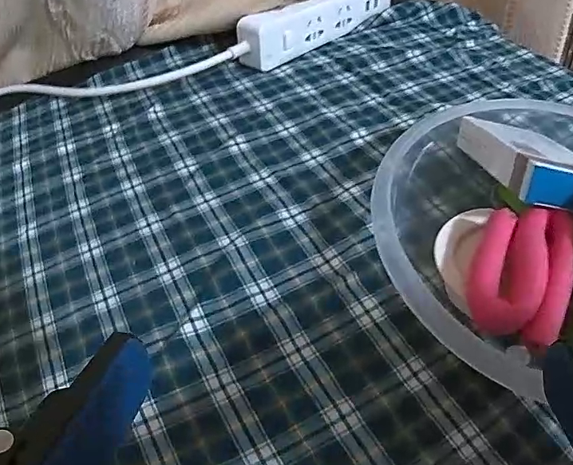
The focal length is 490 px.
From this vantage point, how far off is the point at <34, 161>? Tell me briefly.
About 338 mm from the camera.
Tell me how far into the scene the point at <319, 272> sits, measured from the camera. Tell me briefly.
Estimated at 254 mm.
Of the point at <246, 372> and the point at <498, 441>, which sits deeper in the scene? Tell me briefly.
The point at <246, 372> is further.
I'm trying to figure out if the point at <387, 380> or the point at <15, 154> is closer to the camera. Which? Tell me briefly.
Pretty sure it's the point at <387, 380>.
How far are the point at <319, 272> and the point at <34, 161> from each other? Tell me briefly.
It's about 238 mm.
